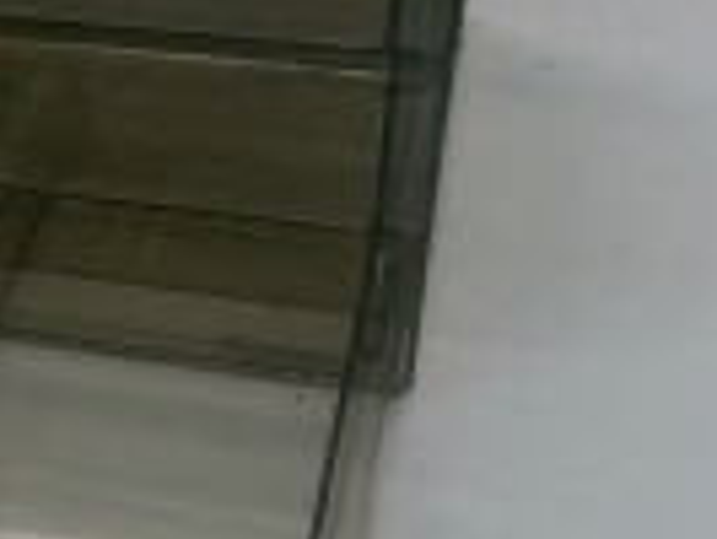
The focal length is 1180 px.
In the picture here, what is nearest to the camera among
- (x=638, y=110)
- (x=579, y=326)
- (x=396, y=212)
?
(x=396, y=212)

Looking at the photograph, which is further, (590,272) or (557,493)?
(590,272)

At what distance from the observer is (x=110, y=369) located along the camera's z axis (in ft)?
0.729

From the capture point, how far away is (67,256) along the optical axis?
0.751 feet

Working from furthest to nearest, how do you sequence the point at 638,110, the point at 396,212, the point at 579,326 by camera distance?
the point at 638,110
the point at 579,326
the point at 396,212

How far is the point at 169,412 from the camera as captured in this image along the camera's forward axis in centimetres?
21.6

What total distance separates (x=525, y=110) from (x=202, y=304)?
0.336 ft

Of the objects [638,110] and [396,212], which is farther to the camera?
[638,110]

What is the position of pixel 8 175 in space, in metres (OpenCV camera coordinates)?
(-0.061, -0.016, 0.200)

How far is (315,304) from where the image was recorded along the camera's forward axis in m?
0.230

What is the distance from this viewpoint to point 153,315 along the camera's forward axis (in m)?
0.229

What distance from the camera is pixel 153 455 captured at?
20.8 centimetres

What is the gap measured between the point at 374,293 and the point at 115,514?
2.32 inches

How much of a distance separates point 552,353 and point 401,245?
0.051 meters

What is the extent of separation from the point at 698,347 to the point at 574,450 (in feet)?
0.124

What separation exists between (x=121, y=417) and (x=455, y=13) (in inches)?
3.73

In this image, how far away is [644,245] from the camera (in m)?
0.259

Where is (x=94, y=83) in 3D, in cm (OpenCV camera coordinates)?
(-4.2, -2.9, 18.5)

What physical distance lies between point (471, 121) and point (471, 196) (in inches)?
1.09

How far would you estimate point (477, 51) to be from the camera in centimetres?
30.9

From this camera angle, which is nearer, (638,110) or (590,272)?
(590,272)

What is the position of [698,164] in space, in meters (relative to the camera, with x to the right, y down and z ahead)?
(0.074, -0.022, 0.279)

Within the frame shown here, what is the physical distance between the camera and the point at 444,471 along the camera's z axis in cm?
21.1
